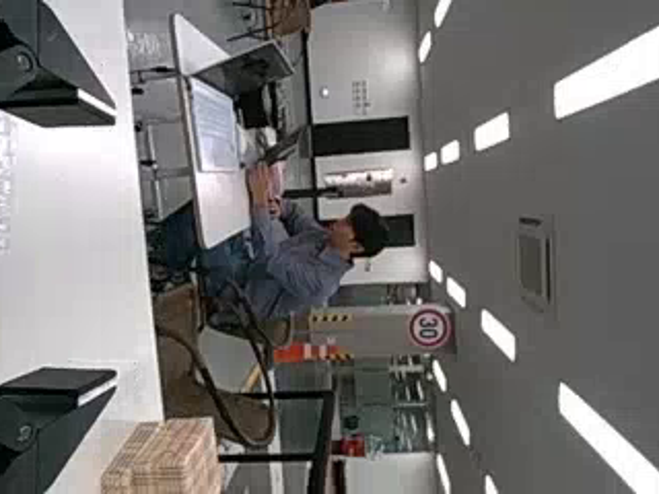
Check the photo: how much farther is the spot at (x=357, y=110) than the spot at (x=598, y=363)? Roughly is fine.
Roughly 4.2 metres
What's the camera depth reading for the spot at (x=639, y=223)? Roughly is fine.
Roughly 2.6 metres
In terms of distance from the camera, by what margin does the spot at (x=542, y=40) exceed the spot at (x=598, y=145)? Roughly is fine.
Roughly 0.7 metres
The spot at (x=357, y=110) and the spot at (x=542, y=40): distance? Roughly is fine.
Roughly 3.9 metres
